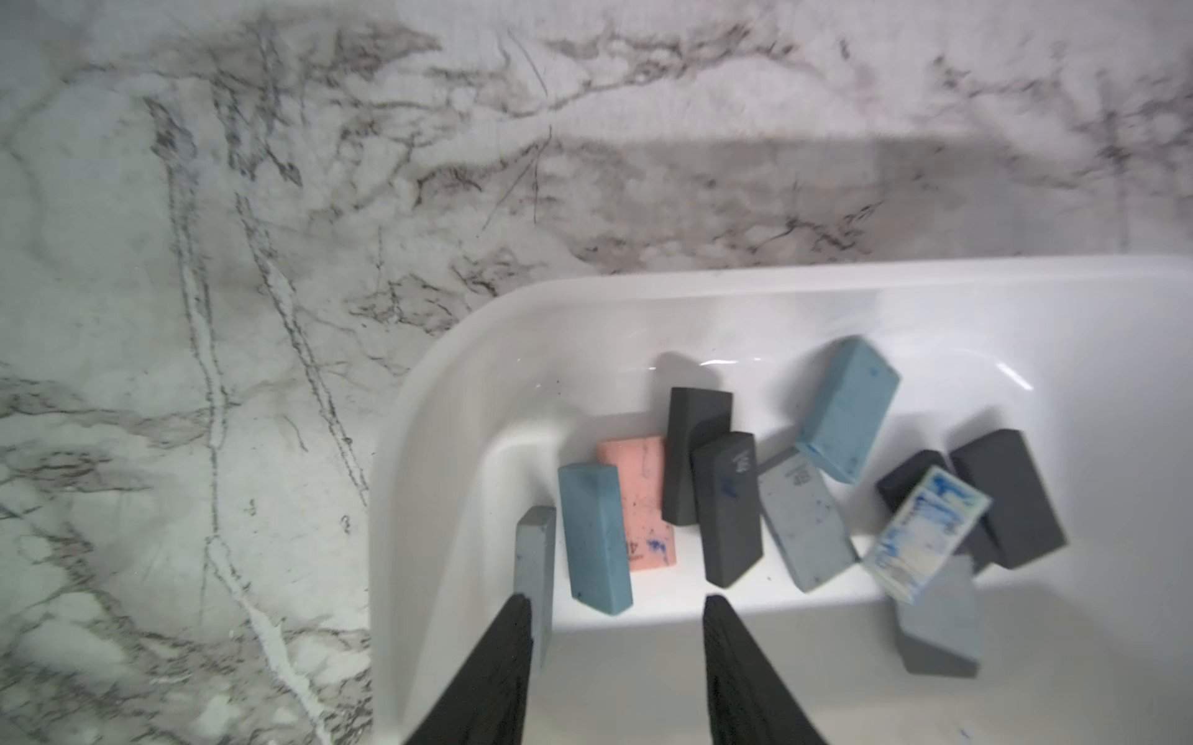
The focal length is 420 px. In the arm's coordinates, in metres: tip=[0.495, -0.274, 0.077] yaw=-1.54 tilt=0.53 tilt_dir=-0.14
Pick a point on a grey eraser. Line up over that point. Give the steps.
Grey eraser: pixel (535, 562)
Where the gripper would land: (599, 556)
Gap right in the picture ≈ -0.020 m
Gap up in the picture ≈ -0.004 m
Picture right, in the arm's axes = (cos(yaw), sin(yaw)) = (cos(-1.54), sin(-1.54)) = (0.031, -1.000)
Picture up, in the arm's axes = (-sin(yaw), cos(yaw)) = (1.000, 0.031)
Move = gap right × picture right + gap up × picture up = -0.020 × (0.031, -1.000) + (-0.004) × (1.000, 0.031) = (-0.005, 0.020) m
Target = tip + move = (0.495, -0.274) + (-0.005, 0.020) = (0.490, -0.254) m
Distance to move = √((-0.005)² + 0.020²) = 0.021 m
Lined up already (within 0.02 m)? 0.021 ≥ 0.02, so no
